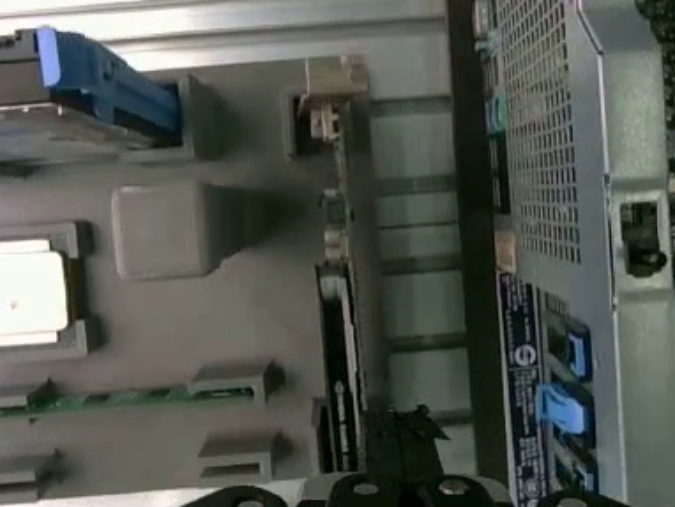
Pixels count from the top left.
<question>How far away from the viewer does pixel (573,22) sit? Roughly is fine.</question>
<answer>It's about 8 in away.</answer>
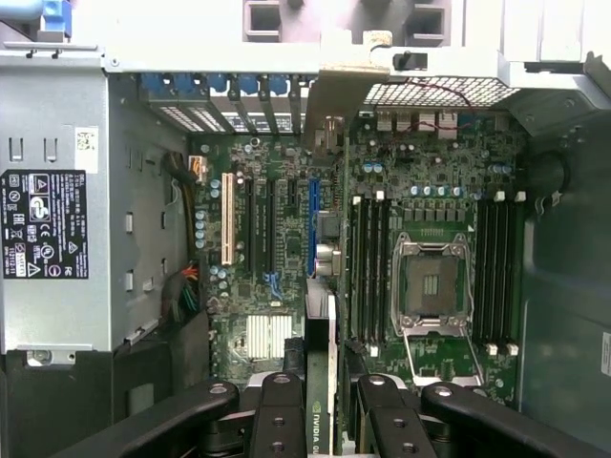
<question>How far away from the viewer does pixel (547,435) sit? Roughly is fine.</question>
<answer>It's about 3 in away.</answer>
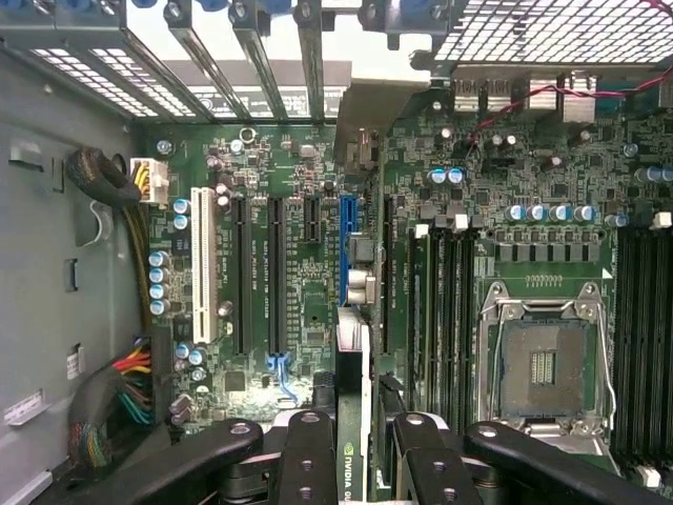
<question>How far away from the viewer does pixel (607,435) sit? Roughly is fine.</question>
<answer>It's about 10 in away.</answer>
